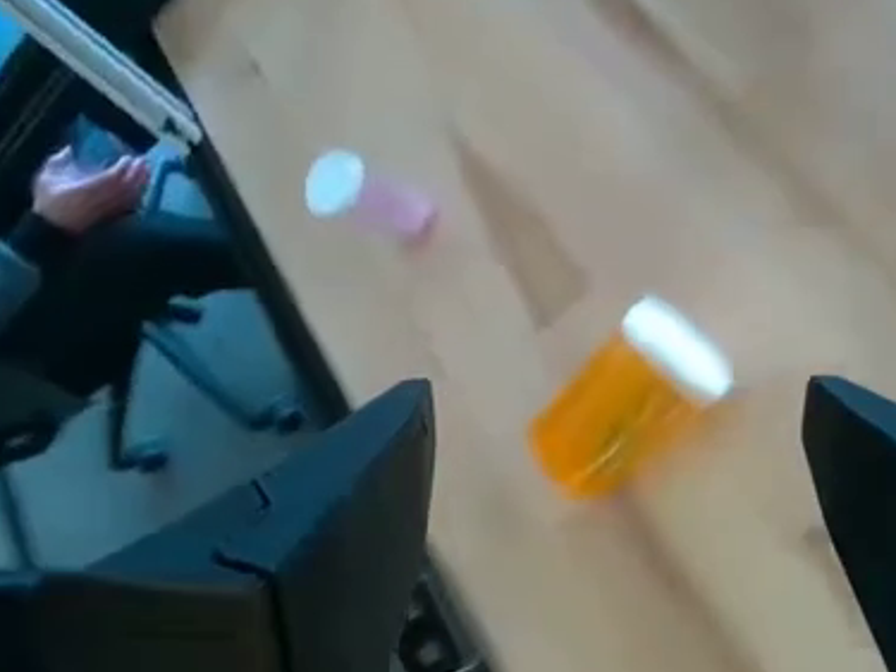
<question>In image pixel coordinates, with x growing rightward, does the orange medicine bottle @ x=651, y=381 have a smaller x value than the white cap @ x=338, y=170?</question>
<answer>No.</answer>
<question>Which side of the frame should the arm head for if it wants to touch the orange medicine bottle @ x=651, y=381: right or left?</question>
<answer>Right.</answer>
